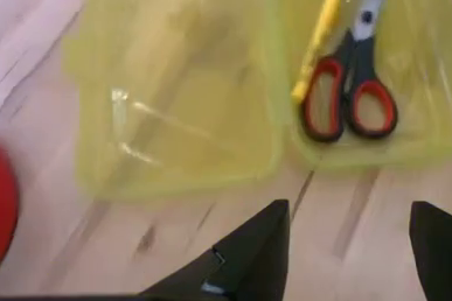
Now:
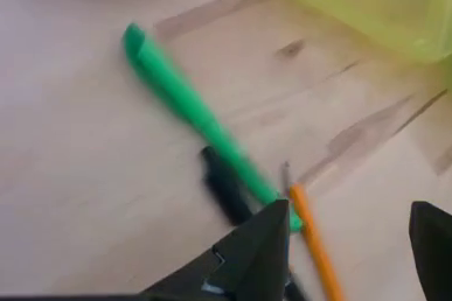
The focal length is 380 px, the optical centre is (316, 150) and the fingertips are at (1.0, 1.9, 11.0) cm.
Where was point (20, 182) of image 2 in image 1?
out of view
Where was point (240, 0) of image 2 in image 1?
[82, 233]
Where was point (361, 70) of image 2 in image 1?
[218, 213]
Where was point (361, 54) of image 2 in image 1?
[212, 198]
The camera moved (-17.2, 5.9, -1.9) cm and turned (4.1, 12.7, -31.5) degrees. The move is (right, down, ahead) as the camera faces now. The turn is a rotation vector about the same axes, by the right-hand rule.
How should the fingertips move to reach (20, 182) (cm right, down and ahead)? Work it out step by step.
In image 1: out of view, so can't triangulate
Estimated depth ≈ 16.3 cm
Right of the camera ≈ -12.9 cm
Down from the camera ≈ 1.4 cm
From the fingertips = (right, down, depth) − fingertips = (-12.9, 1.4, 16.3) − (1.0, 1.9, 11.0) = (-13.9, -0.5, 5.3) cm
Between the fingers? no
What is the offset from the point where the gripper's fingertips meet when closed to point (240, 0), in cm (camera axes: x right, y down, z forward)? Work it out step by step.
In image 1: (82, 233)
Lens distortion: small
Corrected for the turn = (82, 233) rotated by (-4.1, -12.7, 31.5) degrees = (-73, 91)
Disparity in x = -73 − 240 = -313 px
Pixels from centre = -73 − 316 = -389 px
Depth = (focal length × move right − pixels from centre × move ahead) ÷ disparity = (380 × (-17.2) − (-389) × (-1.9)) ÷ (-313) = (-6536 − 739.1) ÷ (-313) = -7275.1 ÷ (-313) = 23.2 cm
Right of the camera = (x − centre x) × depth ÷ focal length = (240 − 316) × 23.2 ÷ 380 = -4.6 cm
Down from the camera = (y − centre y) × depth ÷ focal length = (0 − 150) × 23.2 ÷ 380 = -9.2 cm
From the fingertips = (right, down, depth) − fingertips = (-4.6, -9.2, 23.2) − (1.0, 1.9, 11.0) = (-5.6, -11.1, 12.2) cm
Between the fingers? no
